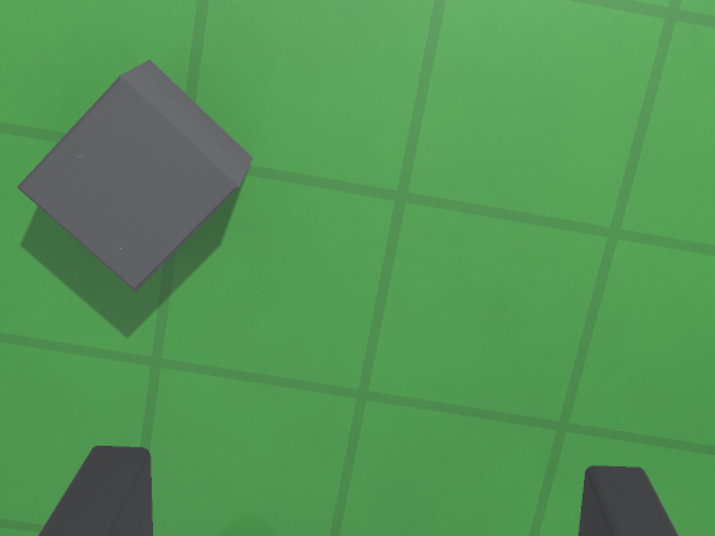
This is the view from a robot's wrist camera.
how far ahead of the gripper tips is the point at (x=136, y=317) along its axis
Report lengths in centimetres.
11.3
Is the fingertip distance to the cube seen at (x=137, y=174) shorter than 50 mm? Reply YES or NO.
NO.
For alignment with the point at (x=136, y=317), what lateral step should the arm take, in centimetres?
left by 6.4
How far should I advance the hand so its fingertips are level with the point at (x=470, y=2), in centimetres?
11.6
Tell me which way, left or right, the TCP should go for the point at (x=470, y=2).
right
